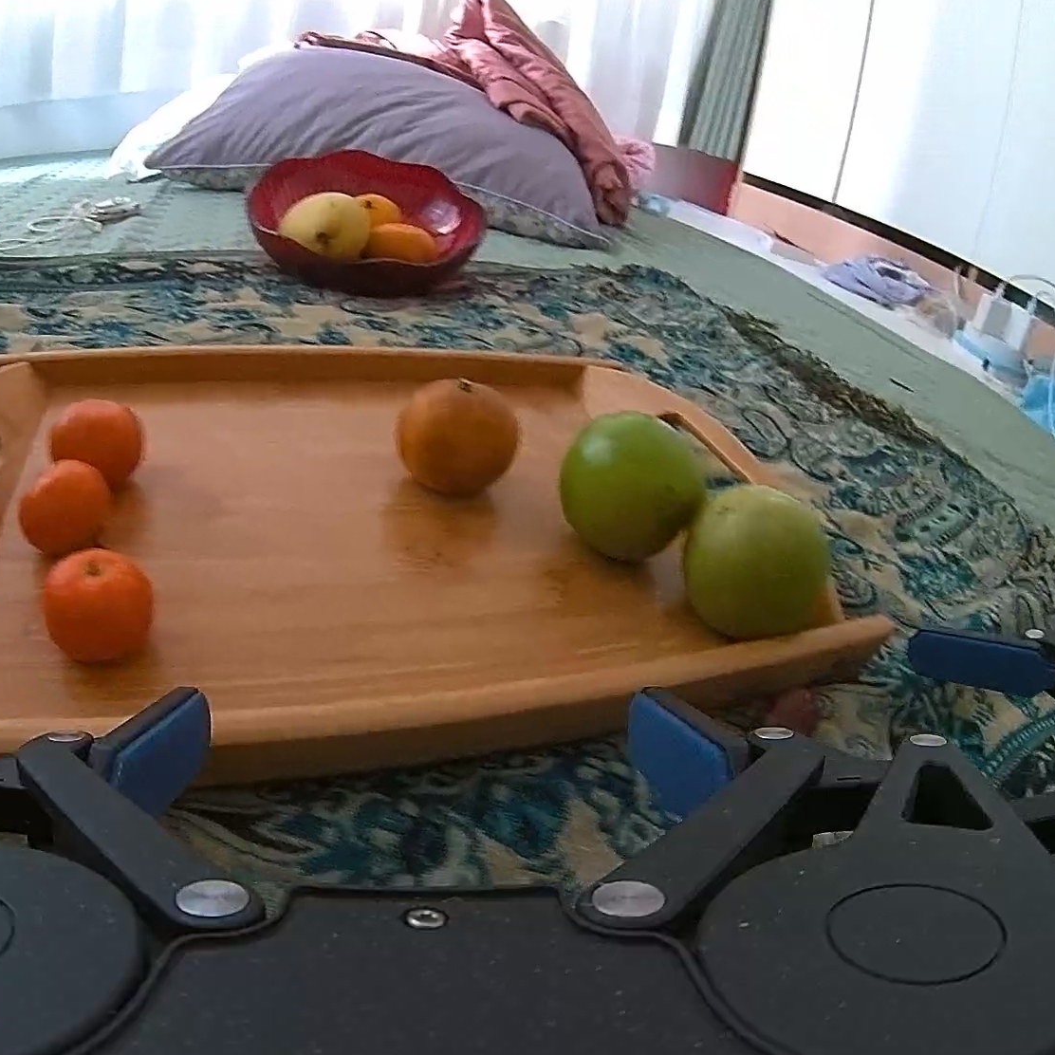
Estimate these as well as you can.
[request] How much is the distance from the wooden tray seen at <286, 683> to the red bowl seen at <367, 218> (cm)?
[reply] Approximately 46.8cm.
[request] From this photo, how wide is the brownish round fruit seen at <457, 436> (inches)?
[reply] Approximately 2.0in.
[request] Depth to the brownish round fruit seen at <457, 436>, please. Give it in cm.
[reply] Approximately 28.2cm.
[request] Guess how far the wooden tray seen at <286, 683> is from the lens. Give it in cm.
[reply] Approximately 20.9cm.
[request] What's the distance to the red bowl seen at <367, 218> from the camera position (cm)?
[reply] Approximately 56.2cm.
